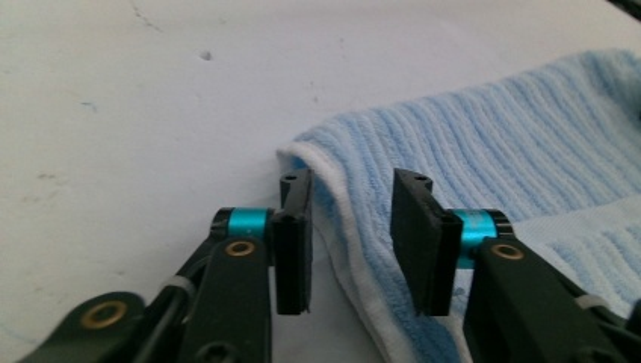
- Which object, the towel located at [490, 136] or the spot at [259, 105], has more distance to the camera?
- The towel located at [490, 136]
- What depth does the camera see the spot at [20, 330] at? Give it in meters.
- 0.085 meters
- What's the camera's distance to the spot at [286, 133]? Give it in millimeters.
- 149 millimeters
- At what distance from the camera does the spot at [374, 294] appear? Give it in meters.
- 0.092 meters
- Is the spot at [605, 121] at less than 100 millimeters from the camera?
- No
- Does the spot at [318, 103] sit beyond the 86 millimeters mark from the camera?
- Yes
